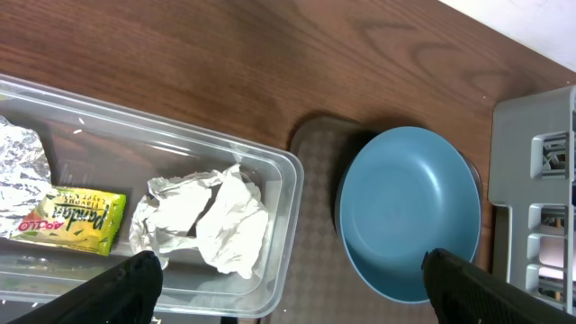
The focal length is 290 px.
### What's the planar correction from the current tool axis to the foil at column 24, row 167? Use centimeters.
It's 22.8 cm left and 4.1 cm down in the gripper's frame.

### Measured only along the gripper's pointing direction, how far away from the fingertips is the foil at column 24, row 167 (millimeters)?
150 mm forward.

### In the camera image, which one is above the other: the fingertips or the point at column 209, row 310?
In the camera image, the fingertips are above the point at column 209, row 310.

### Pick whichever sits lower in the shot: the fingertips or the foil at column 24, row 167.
The fingertips are lower in the shot.

